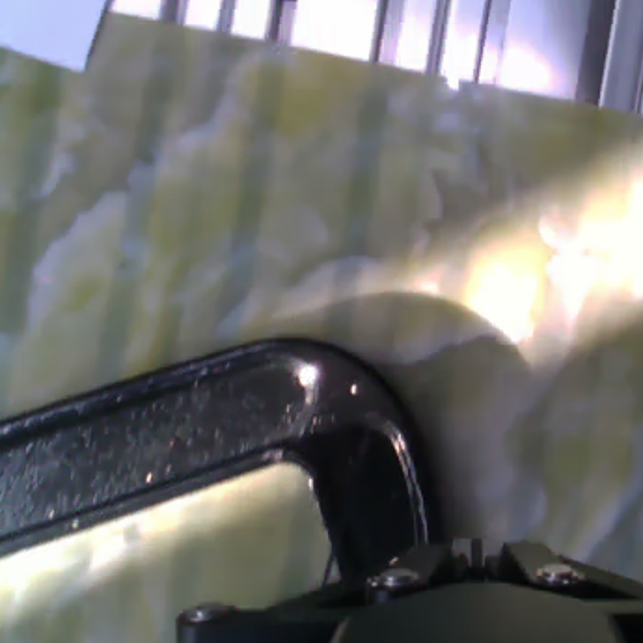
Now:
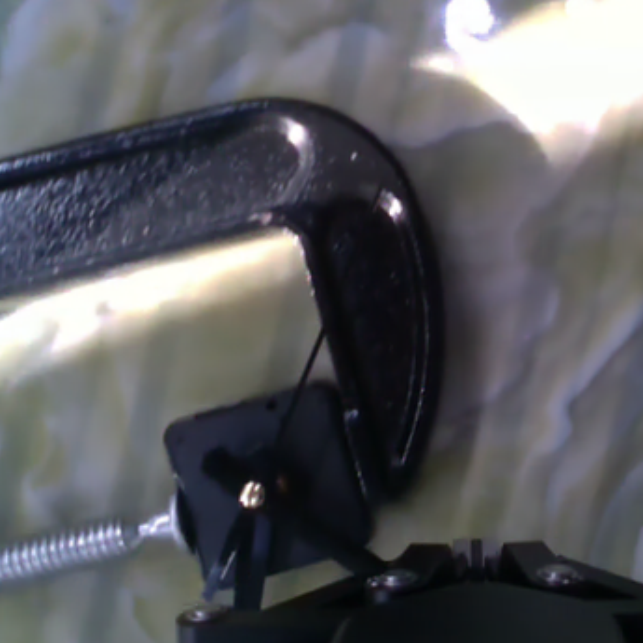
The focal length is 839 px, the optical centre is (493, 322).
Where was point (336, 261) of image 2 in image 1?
[341, 486]
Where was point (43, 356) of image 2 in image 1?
[80, 582]
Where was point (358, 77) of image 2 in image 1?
[354, 304]
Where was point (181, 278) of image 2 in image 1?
[200, 500]
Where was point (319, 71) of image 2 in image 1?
[318, 302]
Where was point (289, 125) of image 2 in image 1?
[295, 362]
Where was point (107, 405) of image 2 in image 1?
[137, 622]
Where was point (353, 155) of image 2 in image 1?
[352, 387]
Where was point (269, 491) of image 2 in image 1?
out of view
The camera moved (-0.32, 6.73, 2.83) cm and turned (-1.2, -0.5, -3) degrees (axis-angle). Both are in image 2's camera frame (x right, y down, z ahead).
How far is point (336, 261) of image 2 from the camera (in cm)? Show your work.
Match in image 1: (341, 486)
Lens distortion: small
Without the rotation = (341, 486) rotated by (1.2, 0.5, 3) degrees = (341, 460)
Shift in y = 460 - 261 = 199 px
Pixels from centre = 460 - 322 = 138 px
Depth = (focal length * move down - pixels from centre * move ahead) / shift = (839 * 6.73 - 138 * 2.83) / 199 = (5646.47 - 390.54) / 199 = 5255.93 / 199 = 26.4 cm
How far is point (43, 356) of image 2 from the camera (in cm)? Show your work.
Match in image 1: (80, 582)
Lens distortion: small
Without the rotation = (80, 582) rotated by (1.2, 0.5, 3) degrees = (79, 540)
Shift in y = 540 - 356 = 184 px
Pixels from centre = 540 - 322 = 218 px
Depth = (focal length * move down - pixels from centre * move ahead) / shift = (839 * 6.73 - 218 * 2.83) / 184 = (5646.47 - 616.94) / 184 = 5029.53 / 184 = 27.3 cm
